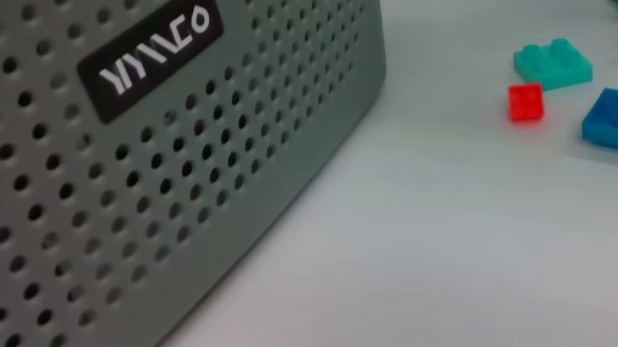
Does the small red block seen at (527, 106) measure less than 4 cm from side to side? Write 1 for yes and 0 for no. 1
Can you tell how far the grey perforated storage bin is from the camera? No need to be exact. 24 cm.
